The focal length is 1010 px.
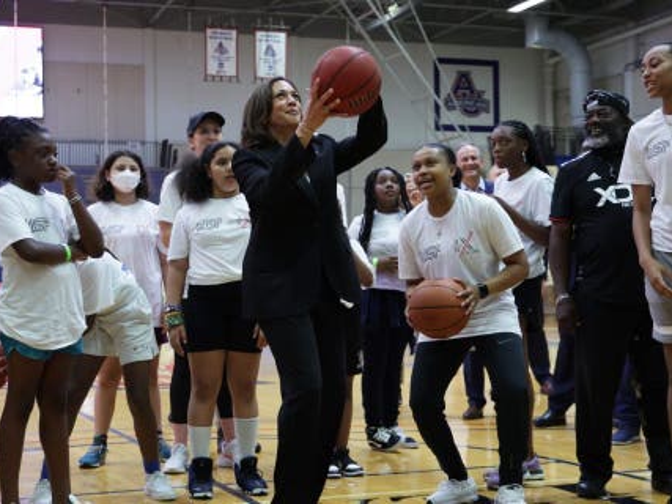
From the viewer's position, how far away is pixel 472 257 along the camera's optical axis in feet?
15.8

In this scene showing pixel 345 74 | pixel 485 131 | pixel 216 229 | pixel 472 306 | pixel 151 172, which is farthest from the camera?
pixel 485 131

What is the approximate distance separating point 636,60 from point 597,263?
79.5ft

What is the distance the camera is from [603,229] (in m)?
4.94

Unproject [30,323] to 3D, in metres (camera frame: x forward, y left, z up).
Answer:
(4.17, 1.27, -0.30)

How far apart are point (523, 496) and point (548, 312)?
60.2 feet

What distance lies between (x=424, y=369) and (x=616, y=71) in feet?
84.9

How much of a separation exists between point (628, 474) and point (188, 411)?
96.2 inches

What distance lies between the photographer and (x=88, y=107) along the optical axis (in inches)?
1027

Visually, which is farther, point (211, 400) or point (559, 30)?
point (559, 30)

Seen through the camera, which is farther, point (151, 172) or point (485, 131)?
point (485, 131)

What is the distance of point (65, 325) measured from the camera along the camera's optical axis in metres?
4.24

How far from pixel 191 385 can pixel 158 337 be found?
1025 mm

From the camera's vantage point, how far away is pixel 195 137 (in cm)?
624

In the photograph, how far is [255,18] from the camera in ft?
88.4

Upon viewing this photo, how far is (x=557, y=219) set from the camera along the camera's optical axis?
512 cm

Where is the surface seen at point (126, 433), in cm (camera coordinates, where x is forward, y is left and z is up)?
(728, 152, -132)

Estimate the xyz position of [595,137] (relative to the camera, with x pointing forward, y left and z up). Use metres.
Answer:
(5.14, -1.32, 0.58)

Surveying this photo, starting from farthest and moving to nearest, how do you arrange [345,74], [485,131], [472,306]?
[485,131] → [472,306] → [345,74]

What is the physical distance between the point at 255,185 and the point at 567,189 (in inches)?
80.8

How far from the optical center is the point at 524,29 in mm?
28950

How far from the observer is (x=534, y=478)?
532 centimetres

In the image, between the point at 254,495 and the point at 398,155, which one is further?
the point at 398,155
